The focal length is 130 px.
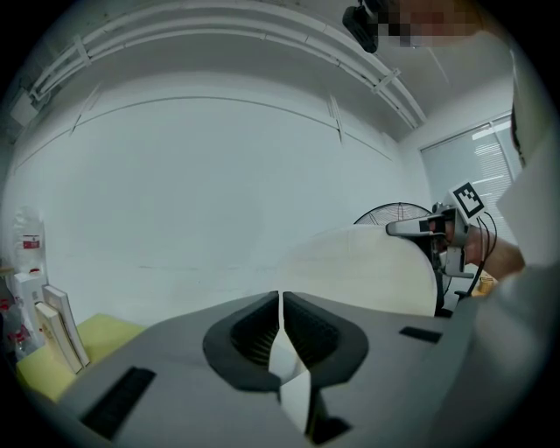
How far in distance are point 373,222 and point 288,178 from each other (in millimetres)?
581

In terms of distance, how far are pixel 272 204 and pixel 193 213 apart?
406 millimetres

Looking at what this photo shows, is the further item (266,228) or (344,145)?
(344,145)

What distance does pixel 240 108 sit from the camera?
27.34 inches

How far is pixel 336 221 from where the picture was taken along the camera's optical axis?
2.740ft

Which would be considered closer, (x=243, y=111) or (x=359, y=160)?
(x=243, y=111)

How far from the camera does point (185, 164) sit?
578mm

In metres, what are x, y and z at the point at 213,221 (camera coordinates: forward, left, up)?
(0.606, 0.323, 0.013)

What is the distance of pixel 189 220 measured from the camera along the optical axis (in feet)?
1.869

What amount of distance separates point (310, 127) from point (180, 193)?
0.975 metres

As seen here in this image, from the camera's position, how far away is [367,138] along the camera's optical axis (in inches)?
43.18

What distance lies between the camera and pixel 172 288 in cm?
50.8

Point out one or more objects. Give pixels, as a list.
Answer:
- cushion (367, 271)

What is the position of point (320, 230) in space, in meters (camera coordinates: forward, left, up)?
(0.791, -0.256, -0.038)

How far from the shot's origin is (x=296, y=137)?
80.2cm

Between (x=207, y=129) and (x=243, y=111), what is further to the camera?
(x=243, y=111)

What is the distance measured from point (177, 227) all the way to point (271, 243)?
0.483m

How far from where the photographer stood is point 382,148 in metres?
1.192
